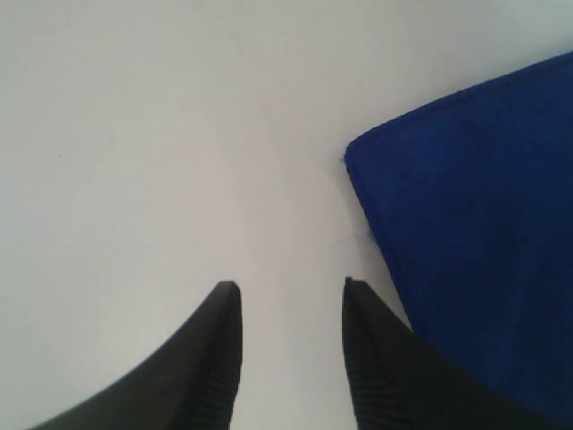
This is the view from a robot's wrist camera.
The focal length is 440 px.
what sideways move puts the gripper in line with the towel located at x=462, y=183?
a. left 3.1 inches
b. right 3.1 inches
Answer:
b
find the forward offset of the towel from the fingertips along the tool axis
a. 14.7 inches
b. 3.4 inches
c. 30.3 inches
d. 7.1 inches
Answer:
b
